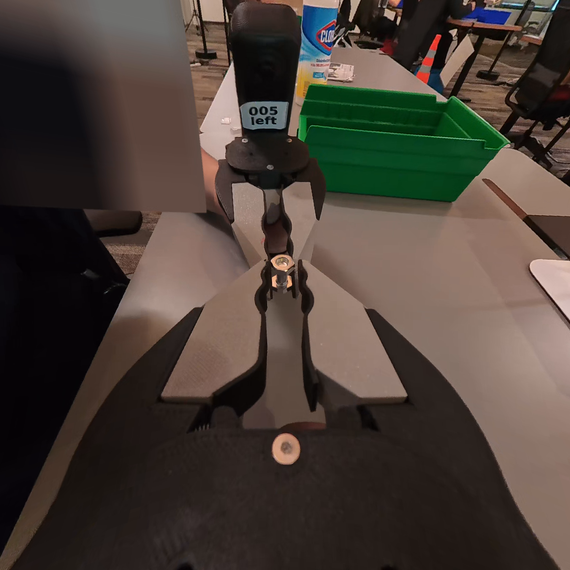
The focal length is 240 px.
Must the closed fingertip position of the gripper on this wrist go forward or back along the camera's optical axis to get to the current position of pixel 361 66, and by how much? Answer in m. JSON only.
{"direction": "forward", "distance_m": 0.890}

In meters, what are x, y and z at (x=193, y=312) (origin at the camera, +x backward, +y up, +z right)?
(-0.093, -0.011, -0.035)

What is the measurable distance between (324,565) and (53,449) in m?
0.242

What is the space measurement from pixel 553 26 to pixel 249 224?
3189mm

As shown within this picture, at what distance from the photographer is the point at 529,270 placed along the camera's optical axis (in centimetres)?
32.4

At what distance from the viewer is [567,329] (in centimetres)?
27.1

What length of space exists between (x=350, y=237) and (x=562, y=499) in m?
0.306

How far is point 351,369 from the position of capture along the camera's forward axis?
71mm

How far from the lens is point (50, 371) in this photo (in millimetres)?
239

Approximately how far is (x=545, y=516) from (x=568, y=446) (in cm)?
6.5

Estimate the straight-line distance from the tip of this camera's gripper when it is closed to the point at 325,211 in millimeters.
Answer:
259

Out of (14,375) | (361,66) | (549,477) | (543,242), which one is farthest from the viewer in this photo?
(361,66)

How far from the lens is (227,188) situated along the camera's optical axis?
193mm

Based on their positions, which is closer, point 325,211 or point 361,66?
point 325,211

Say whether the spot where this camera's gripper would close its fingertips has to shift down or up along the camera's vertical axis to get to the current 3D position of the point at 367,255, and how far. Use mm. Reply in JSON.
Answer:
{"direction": "up", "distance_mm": 26}

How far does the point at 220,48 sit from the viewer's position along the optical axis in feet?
14.291

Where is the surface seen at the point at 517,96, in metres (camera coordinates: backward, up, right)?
(-2.118, 1.665, 2.054)

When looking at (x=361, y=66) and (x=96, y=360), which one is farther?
(x=361, y=66)

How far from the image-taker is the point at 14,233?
0.220 meters

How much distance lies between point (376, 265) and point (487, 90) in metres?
5.869

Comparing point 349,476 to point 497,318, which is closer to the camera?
point 349,476

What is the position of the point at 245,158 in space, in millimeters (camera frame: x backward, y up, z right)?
(-206, 109, -34)

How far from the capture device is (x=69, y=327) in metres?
0.257

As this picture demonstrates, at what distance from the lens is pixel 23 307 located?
8.72 inches

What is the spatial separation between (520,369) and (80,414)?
404 mm

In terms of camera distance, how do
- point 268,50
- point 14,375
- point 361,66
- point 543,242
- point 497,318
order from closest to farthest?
1. point 268,50
2. point 14,375
3. point 497,318
4. point 543,242
5. point 361,66

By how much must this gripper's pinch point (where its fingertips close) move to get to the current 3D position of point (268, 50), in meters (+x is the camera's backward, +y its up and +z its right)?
(-0.001, 0.136, -0.010)
